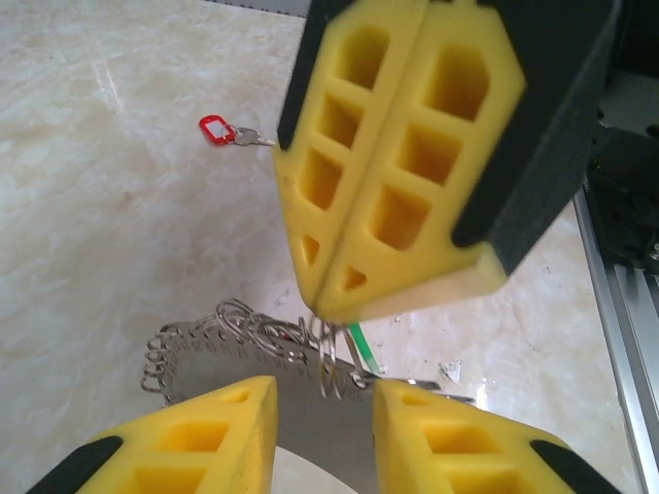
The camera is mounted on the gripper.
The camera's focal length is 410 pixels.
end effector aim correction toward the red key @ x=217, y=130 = left by 100 mm, up by 8 mm
